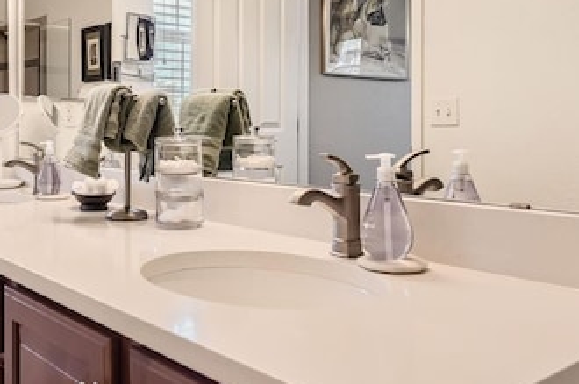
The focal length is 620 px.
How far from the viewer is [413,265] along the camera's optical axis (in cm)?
104

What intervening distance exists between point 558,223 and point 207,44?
945 millimetres

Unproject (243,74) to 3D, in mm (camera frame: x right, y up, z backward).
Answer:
(-114, 285, -1495)

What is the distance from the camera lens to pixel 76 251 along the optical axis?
1114 millimetres

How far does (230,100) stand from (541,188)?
75 cm

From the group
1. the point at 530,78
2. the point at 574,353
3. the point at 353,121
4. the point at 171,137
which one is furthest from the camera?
the point at 171,137

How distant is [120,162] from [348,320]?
4.16 feet

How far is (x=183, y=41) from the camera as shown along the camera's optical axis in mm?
1653

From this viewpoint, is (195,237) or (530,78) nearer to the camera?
(530,78)

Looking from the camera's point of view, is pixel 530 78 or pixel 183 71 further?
pixel 183 71

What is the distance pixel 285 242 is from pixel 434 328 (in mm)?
522

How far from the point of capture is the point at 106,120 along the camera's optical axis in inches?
59.8

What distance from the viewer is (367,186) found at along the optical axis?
125 cm

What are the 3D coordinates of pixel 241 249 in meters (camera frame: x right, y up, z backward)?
(-0.09, -0.11, -1.18)

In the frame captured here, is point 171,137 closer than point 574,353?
No

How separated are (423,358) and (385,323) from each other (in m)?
0.11

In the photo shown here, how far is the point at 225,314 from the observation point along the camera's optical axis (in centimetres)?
77

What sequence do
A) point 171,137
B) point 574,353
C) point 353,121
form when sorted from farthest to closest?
point 171,137 → point 353,121 → point 574,353

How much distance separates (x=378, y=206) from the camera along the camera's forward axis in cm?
106

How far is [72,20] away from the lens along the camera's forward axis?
6.69ft

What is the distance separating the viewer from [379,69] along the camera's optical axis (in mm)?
1247

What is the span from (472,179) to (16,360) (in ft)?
2.74

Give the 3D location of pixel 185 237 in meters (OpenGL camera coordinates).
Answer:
(-0.22, -0.10, -1.30)
